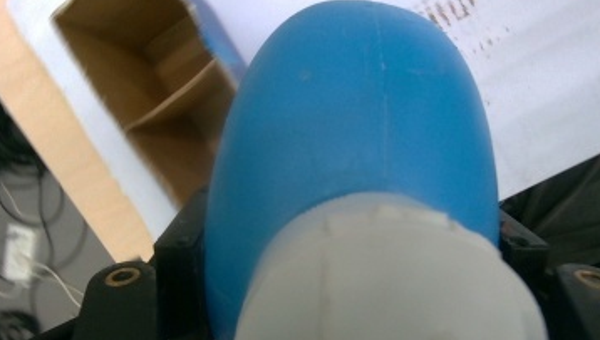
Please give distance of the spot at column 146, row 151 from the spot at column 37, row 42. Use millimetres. 280 mm
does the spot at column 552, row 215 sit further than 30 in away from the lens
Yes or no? no
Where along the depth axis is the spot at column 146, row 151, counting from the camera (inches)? 12.2 in
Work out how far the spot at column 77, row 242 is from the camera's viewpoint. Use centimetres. 122.7 cm
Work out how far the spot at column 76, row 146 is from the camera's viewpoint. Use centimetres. 48.5 cm
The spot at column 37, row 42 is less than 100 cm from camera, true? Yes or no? yes
